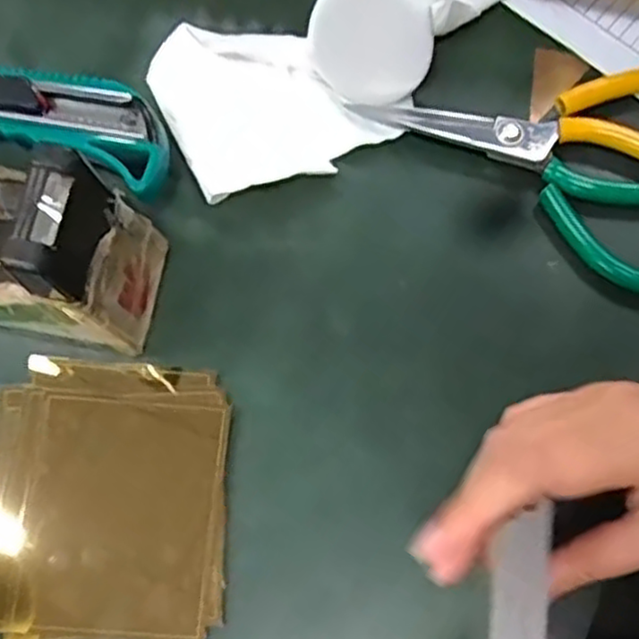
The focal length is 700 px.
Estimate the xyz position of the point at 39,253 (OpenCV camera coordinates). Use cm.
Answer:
(-9.2, -1.9, 25.7)

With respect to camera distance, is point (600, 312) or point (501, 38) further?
point (501, 38)

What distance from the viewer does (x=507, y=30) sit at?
361 millimetres

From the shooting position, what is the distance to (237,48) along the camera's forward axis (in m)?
0.360

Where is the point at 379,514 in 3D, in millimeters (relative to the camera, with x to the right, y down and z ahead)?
(26, 83, 287)

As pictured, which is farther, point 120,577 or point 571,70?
point 571,70

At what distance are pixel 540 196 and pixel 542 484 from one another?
158 millimetres

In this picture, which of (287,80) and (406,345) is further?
(287,80)

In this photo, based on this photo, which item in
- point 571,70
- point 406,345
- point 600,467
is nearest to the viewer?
point 600,467

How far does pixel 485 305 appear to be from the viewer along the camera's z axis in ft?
1.033

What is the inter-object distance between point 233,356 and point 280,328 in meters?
0.024

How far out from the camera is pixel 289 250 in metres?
0.329

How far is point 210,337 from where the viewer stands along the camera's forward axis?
12.44 inches

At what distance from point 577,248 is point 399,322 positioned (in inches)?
3.44

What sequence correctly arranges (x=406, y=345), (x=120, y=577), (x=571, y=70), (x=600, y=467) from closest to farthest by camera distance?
(x=600, y=467) → (x=120, y=577) → (x=406, y=345) → (x=571, y=70)

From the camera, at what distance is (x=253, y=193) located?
0.336 metres

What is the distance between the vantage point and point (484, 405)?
294 mm

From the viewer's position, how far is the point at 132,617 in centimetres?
27.4

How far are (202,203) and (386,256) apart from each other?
0.280 ft

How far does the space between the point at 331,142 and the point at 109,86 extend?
3.81 inches

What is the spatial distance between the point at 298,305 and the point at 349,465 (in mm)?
75

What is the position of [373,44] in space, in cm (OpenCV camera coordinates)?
(2.6, -11.7, 33.5)

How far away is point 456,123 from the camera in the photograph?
336 millimetres
